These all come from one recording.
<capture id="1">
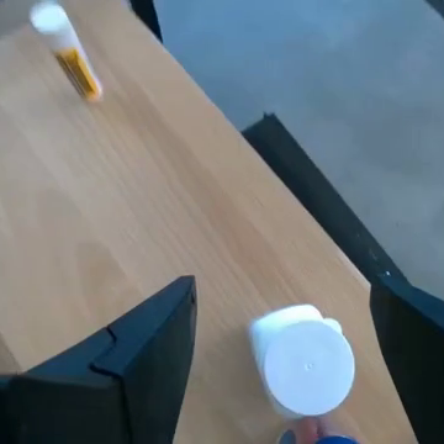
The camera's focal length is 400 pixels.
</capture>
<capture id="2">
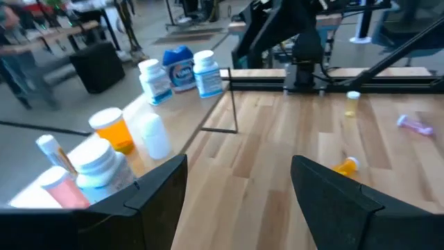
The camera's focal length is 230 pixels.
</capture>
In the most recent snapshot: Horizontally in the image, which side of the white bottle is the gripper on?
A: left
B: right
B

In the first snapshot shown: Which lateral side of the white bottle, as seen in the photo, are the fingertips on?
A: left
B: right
A

